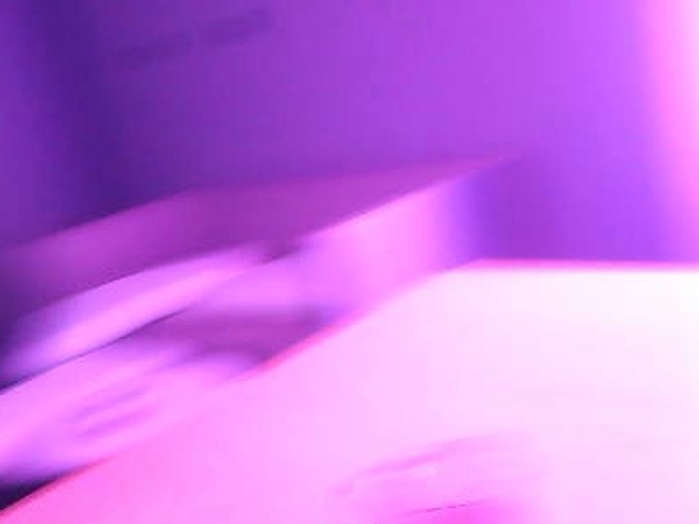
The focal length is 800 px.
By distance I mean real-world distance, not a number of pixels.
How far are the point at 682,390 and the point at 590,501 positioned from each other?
7.09 inches

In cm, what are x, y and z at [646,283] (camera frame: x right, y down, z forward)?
(37.7, 2.7, 98.7)

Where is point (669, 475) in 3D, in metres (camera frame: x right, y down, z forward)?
(0.244, 0.163, 0.594)

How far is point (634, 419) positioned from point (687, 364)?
0.11 metres

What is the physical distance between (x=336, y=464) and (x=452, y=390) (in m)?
0.16

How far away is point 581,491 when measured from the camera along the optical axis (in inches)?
23.89

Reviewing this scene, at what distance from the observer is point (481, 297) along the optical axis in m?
1.10

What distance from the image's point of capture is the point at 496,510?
474mm

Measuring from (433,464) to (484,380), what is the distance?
1.095 ft

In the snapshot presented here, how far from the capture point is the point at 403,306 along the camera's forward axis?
1.16 meters

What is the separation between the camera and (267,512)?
0.71 meters

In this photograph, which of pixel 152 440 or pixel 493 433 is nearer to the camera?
pixel 493 433

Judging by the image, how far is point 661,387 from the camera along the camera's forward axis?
0.73 metres

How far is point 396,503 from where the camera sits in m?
0.51

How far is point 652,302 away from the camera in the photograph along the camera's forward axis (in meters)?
0.93

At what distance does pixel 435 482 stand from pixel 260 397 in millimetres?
482

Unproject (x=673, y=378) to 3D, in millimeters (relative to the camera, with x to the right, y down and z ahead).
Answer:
(305, 111, 734)

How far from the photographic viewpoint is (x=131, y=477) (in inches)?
33.69

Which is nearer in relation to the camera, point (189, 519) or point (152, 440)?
point (189, 519)

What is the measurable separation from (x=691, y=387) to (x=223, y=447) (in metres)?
0.47

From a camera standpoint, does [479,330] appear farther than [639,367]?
Yes
